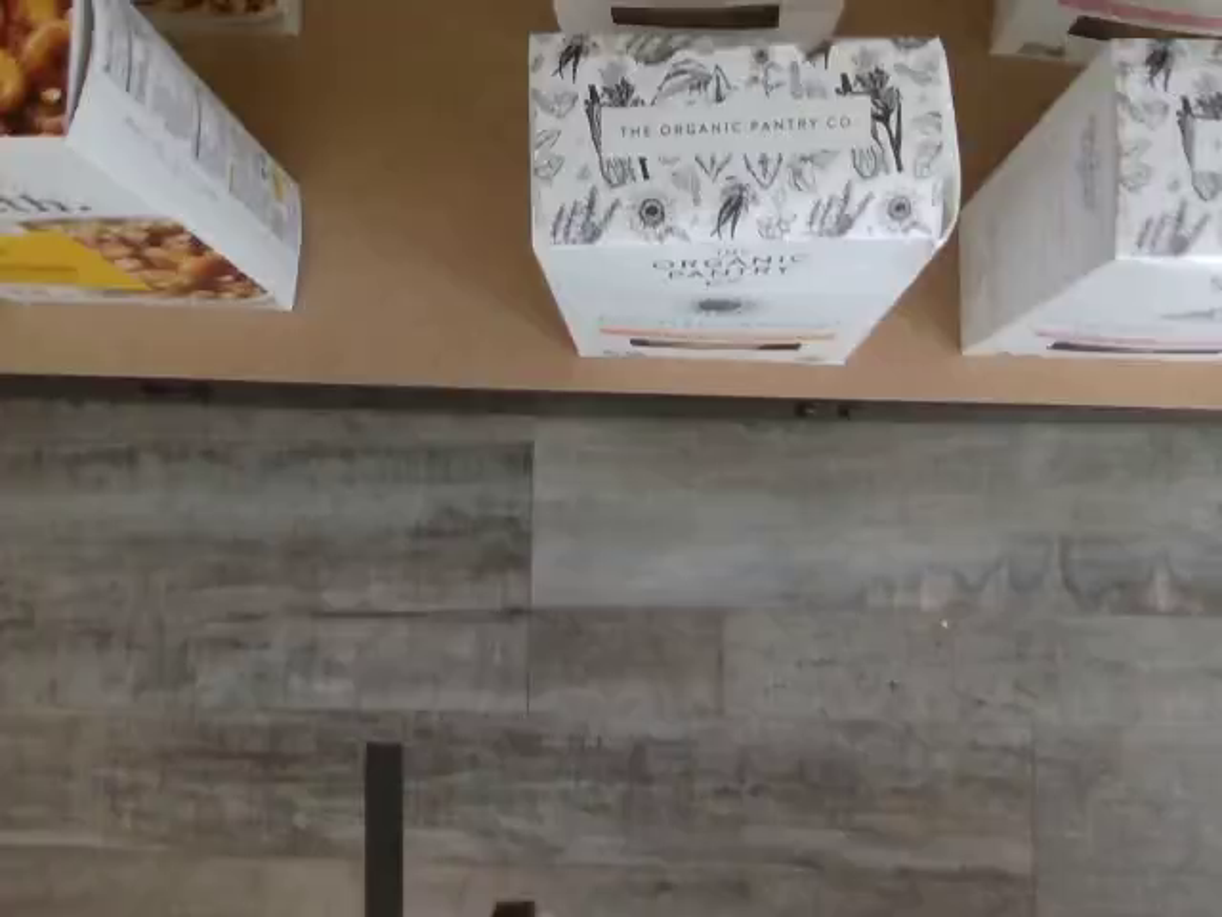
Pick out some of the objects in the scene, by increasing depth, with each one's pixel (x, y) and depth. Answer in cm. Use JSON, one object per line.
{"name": "white patterned box", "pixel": [694, 195], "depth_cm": 33.2}
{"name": "white patterned box", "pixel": [1100, 234], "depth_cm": 34.4}
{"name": "white yellow food box", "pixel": [125, 178], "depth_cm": 35.9}

